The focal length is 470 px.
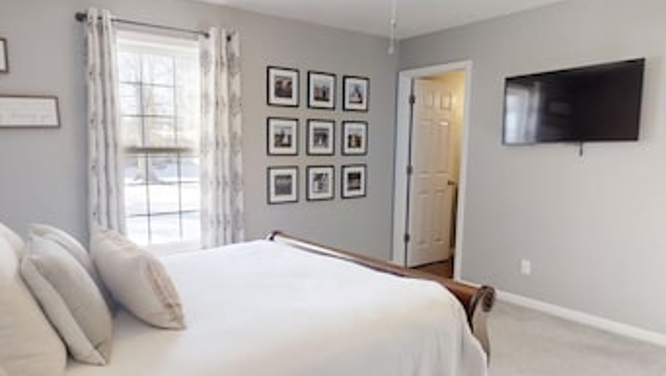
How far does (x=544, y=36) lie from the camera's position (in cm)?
383

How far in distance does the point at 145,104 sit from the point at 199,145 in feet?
1.64

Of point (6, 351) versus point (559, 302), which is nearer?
point (6, 351)

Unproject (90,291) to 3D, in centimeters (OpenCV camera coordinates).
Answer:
(-75, 32, 136)

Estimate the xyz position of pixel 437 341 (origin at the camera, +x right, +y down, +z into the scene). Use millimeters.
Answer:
(374, 576, 1763)

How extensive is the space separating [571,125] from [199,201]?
2860 millimetres

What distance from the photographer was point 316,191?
4.35 metres

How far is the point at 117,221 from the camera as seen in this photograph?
10.2 feet

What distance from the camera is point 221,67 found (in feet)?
11.7

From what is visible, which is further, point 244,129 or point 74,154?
point 244,129

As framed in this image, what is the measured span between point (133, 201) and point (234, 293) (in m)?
1.84

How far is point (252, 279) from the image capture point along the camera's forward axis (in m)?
2.09

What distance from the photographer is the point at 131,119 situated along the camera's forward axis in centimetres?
330

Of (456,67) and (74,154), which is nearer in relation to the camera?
(74,154)

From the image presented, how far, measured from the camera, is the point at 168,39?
134 inches

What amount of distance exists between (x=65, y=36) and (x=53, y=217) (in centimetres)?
119

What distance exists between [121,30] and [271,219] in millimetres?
1881

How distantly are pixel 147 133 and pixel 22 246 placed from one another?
1829 millimetres

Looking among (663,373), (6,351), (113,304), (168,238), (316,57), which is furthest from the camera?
(316,57)

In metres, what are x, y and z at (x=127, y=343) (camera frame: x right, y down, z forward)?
(-0.65, 0.49, 1.39)

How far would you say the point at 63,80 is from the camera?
2943mm

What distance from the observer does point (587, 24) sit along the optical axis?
3.61 m

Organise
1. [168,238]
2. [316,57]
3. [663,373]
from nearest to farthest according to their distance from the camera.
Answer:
[663,373], [168,238], [316,57]
